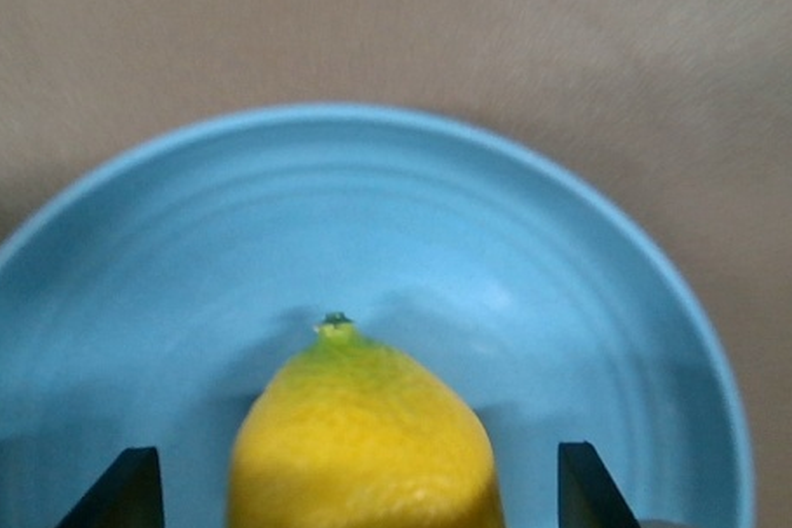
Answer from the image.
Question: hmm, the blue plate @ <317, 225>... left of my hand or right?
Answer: The answer is left.

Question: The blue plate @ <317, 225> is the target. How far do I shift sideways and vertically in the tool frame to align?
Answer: It's 1.1 cm left and 5.5 cm up.

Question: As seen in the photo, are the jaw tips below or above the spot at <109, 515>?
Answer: In the photo, the jaw tips are above the spot at <109, 515>.

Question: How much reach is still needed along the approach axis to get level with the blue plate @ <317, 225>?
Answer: Roughly 0.8 cm.

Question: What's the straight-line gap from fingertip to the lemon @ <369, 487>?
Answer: I'd put it at 3.7 cm.

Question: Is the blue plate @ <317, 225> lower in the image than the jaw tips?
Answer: No.

